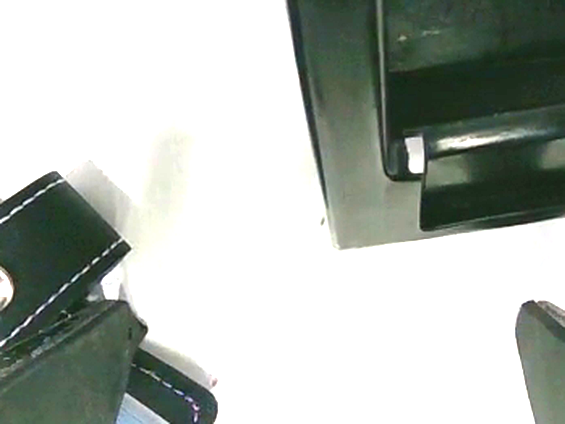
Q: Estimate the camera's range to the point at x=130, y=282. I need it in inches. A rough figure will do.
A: 6 in
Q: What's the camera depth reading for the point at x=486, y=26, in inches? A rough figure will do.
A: 5 in
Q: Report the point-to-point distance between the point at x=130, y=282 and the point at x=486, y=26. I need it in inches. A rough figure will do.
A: 3 in
